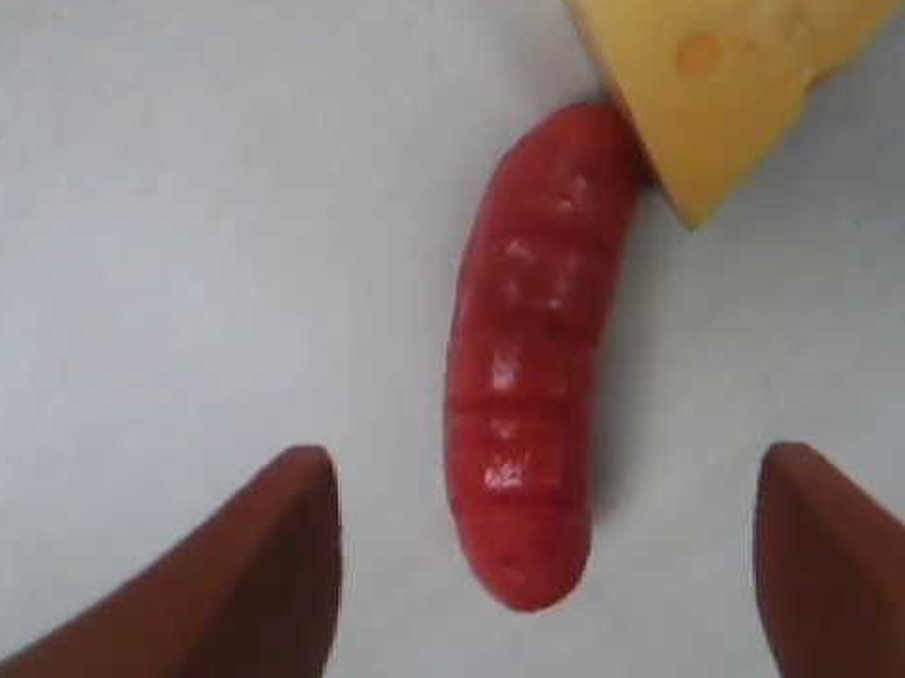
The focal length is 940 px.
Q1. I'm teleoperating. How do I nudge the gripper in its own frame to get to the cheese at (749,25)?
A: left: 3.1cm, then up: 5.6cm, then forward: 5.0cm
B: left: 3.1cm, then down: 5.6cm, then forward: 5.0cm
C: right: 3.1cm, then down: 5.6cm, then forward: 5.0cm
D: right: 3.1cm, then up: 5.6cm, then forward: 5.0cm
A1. D

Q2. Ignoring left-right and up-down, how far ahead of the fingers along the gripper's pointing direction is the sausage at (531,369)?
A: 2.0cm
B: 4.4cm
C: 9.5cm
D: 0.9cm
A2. B

